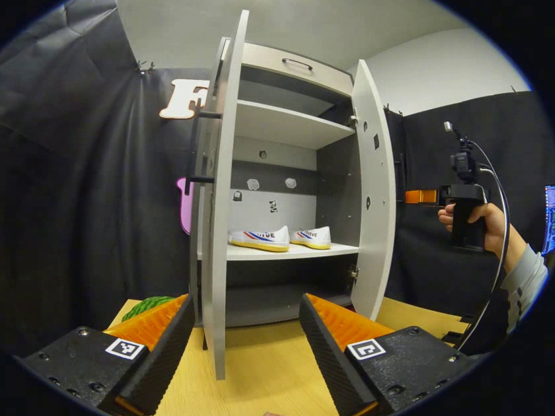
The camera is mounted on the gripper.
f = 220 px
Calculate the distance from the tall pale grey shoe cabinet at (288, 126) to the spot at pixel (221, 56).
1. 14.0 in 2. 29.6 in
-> 1.
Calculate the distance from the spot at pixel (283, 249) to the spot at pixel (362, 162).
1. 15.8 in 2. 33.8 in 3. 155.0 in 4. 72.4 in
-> 1.
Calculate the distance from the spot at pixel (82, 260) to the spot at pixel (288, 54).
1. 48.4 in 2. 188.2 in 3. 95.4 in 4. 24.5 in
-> 1.
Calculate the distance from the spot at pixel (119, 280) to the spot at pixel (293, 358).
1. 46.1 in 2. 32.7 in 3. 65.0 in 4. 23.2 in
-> 2.
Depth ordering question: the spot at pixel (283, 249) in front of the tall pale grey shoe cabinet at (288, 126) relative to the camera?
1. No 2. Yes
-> 2.
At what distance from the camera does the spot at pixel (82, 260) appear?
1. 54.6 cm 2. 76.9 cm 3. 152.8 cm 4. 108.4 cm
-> 1.
